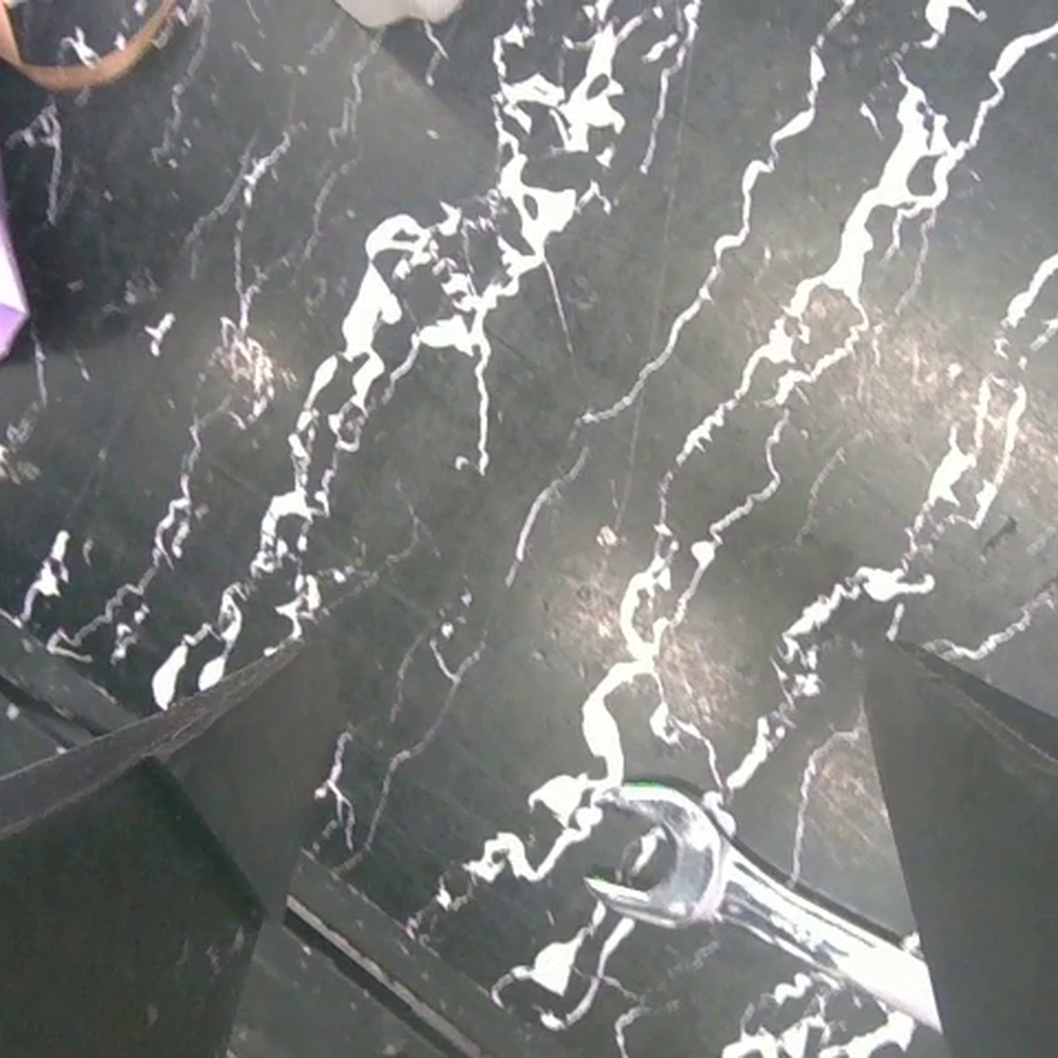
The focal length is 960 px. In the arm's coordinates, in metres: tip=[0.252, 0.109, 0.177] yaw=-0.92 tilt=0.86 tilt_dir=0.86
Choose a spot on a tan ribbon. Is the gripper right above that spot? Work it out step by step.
Tan ribbon: at (60, 78)
Going straight down, the gripper lands at: (718, 578)
Gap right in the picture: about -0.239 m
Gap up in the picture: about 0.183 m
Picture right, in the arm's axes = (cos(yaw), sin(yaw)) = (cos(-0.92), sin(-0.92)) = (0.606, -0.796)
Picture up, in the arm's axes = (-sin(yaw), cos(yaw)) = (0.796, 0.606)
Move = gap right * picture right + gap up * picture up = -0.239 * (0.606, -0.796) + 0.183 * (0.796, 0.606) = (0.001, 0.301) m
Goal = tip + move = (0.252, 0.109) + (0.001, 0.301) = (0.253, 0.410) m
Distance to move = sqrt(0.001^2 + 0.301^2) = 0.301 m
Lined up (within 0.02 m)? 0.301 >= 0.02, so no
